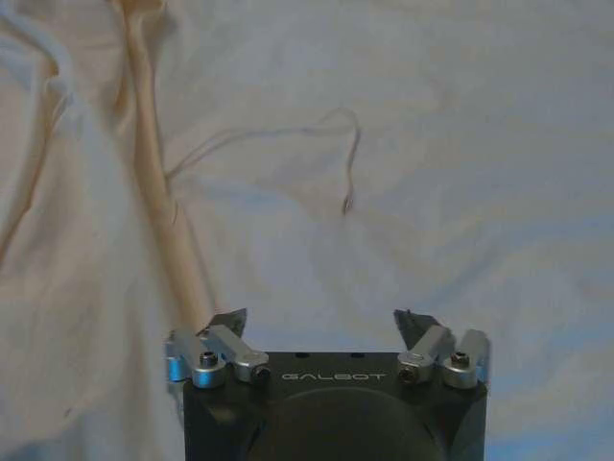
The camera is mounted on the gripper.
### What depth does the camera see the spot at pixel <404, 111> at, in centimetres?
Approx. 37 cm

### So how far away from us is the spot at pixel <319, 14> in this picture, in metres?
Approx. 0.45 m

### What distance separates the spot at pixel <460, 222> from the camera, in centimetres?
Approx. 31 cm

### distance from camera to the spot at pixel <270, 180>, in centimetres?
Approx. 34 cm

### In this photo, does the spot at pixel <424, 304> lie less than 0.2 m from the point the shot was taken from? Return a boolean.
False

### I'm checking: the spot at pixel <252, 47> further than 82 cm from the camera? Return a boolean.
False

